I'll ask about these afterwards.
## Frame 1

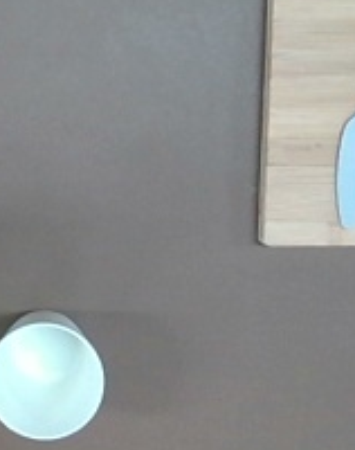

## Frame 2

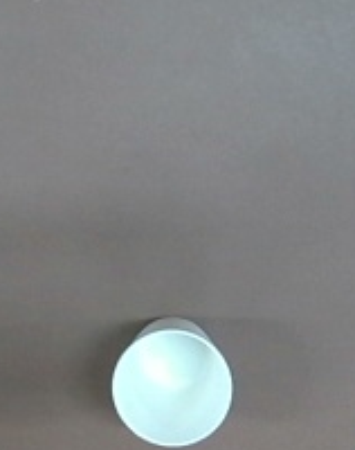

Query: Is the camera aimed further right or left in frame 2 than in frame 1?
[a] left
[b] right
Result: [a]
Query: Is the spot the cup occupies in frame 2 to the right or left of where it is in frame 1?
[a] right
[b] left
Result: [a]
